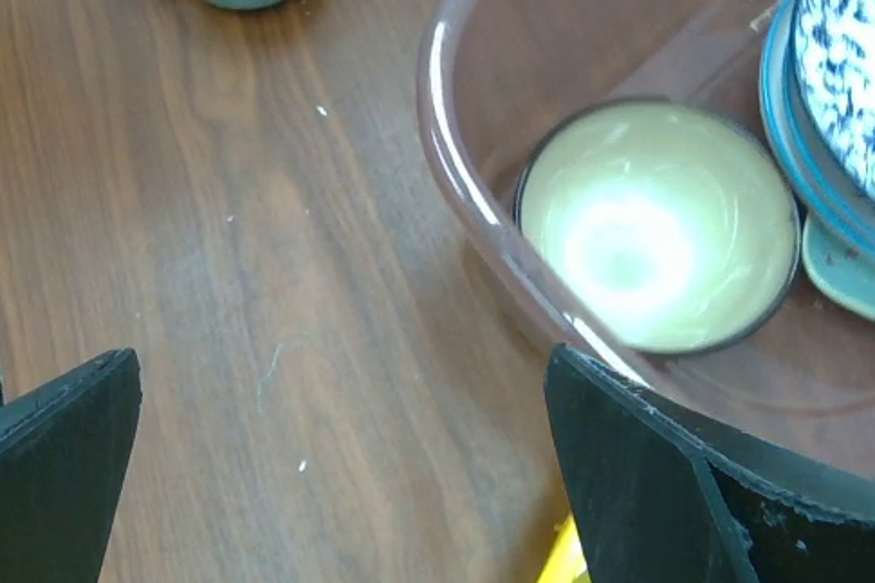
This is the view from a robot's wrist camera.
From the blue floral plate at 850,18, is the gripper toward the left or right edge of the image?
Left.
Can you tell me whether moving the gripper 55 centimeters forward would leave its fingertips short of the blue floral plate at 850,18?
No.
